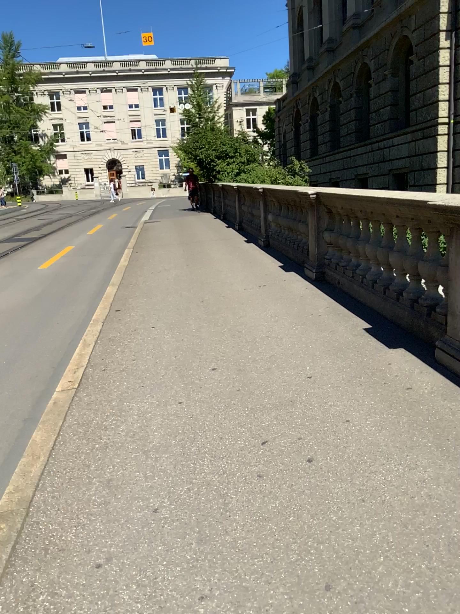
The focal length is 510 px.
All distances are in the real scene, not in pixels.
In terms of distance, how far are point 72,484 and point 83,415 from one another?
2.61ft

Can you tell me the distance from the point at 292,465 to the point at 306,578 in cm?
70

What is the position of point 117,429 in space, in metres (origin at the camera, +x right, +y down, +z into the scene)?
(-0.66, 0.72, 2.95)

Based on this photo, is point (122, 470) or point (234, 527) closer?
point (234, 527)

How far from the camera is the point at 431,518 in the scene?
2002mm

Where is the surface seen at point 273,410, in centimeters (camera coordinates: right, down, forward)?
(25, 62, 301)

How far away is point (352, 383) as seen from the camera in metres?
3.22

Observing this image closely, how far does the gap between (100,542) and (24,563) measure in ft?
0.95

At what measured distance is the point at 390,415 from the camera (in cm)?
279

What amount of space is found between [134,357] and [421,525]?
8.61 feet

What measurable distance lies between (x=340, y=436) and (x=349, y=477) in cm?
35

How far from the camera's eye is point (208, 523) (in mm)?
2088

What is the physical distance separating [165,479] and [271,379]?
1249 millimetres

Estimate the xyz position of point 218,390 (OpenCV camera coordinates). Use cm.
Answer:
(-9, 56, 336)

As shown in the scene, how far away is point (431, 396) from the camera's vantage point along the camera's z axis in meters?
2.94

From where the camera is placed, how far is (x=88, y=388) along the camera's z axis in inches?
142

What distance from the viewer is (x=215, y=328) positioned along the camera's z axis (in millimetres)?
4617

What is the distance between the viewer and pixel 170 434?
112 inches

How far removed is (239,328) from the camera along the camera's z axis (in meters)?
4.57
